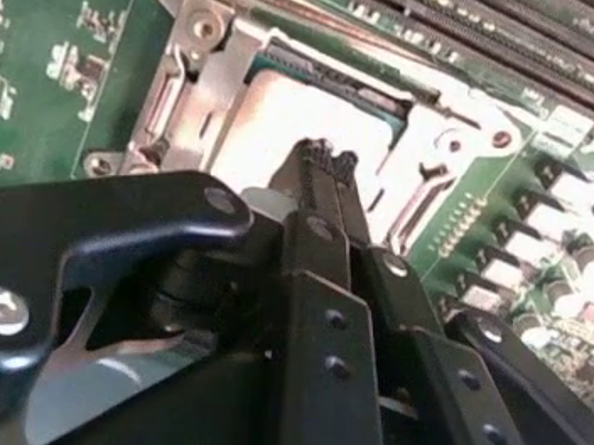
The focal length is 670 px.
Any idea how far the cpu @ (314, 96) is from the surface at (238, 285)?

6.8 centimetres

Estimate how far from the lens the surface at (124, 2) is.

16.2 centimetres

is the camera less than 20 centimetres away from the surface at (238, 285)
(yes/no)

Yes

